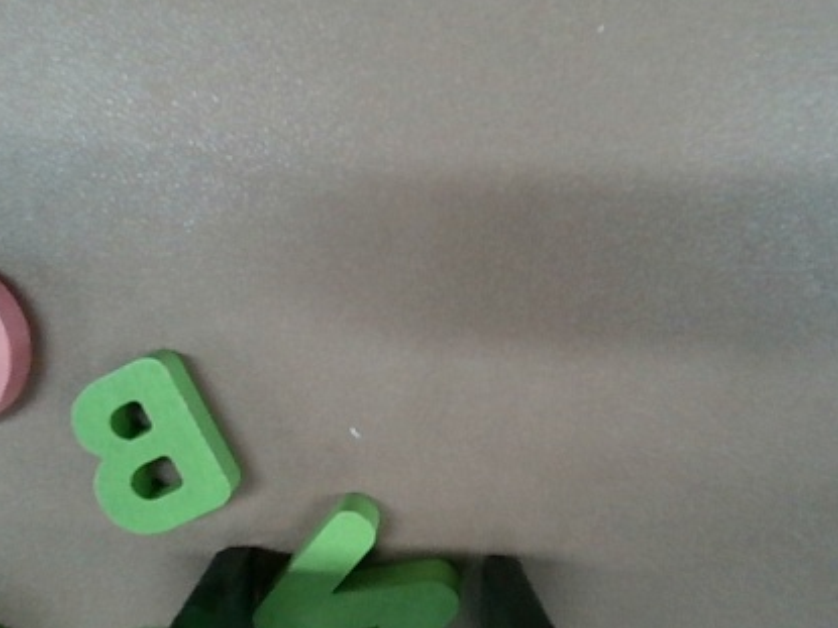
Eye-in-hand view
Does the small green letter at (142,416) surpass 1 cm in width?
Yes.
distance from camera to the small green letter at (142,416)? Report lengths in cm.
About 15.0 cm.
